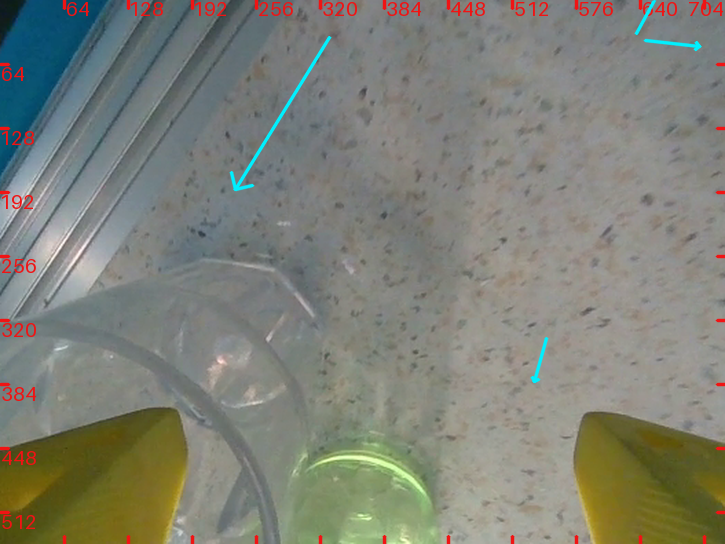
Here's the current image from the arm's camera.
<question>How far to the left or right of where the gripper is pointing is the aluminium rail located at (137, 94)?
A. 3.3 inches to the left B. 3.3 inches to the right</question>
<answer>A. 3.3 inches to the left</answer>
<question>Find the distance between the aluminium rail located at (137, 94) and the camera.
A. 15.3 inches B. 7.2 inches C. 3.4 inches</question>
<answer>B. 7.2 inches</answer>
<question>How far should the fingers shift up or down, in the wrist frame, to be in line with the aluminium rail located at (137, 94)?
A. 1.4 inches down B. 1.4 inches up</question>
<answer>B. 1.4 inches up</answer>
